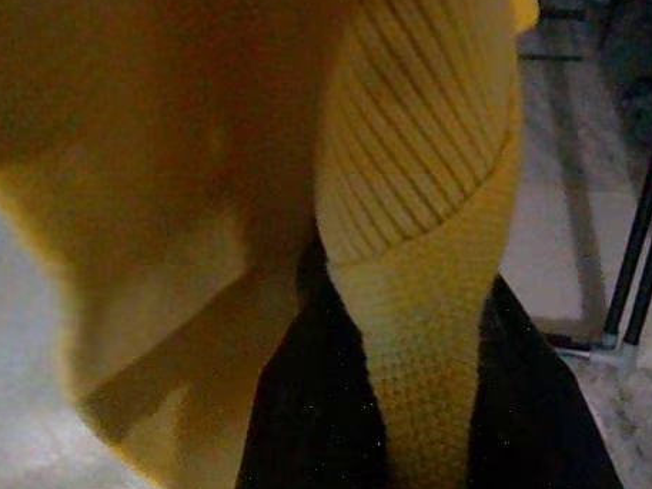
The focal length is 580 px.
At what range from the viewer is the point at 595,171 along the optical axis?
919mm

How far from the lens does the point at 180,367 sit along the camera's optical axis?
0.093m

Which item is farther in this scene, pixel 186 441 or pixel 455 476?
pixel 186 441

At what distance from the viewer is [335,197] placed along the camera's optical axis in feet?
0.189

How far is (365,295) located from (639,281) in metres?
0.703

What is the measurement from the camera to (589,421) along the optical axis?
0.203 feet

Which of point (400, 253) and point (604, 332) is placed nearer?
point (400, 253)

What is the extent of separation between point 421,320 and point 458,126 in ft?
0.062

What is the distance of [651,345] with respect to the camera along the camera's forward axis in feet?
2.560

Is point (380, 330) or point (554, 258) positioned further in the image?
point (554, 258)

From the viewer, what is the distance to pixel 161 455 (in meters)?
0.095

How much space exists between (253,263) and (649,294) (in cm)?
68.3

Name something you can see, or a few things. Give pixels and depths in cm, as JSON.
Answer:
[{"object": "yellow garment", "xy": [421, 330], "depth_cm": 5.7}]

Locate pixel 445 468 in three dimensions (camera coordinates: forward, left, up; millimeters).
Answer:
(59, -12, -23)

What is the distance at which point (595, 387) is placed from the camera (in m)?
0.763

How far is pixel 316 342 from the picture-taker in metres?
0.065

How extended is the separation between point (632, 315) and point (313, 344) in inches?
28.60

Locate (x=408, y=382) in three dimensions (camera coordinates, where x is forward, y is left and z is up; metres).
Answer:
(0.058, -0.008, -0.014)
